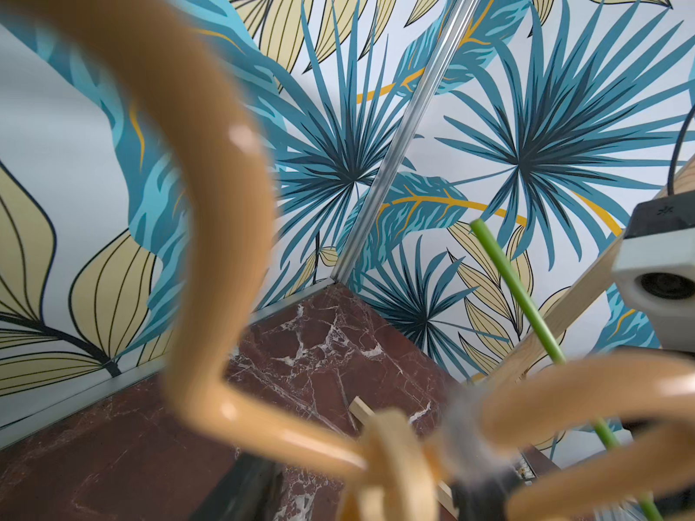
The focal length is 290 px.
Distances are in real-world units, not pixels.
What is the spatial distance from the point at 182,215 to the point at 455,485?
0.387 m

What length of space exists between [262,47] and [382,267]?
56.6cm

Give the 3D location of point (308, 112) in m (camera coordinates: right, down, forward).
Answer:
(-0.056, -0.208, 0.442)

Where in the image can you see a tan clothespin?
(396, 465)

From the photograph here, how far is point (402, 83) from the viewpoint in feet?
1.929

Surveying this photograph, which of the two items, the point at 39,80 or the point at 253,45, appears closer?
the point at 39,80

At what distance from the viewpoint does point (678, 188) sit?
9.65 inches

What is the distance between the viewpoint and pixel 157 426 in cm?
38.0

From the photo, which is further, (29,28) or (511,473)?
(29,28)

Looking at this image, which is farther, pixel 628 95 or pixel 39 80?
pixel 628 95

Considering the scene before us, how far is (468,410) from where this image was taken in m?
0.080

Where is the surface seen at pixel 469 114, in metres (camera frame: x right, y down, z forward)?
(0.267, -0.298, 0.616)

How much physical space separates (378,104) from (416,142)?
0.520 ft

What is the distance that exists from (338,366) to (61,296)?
1.342 feet

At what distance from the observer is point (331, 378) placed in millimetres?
544

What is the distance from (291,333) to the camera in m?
0.592

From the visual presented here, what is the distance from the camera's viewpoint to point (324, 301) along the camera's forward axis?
0.717m

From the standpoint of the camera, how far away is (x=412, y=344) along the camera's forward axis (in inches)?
28.90
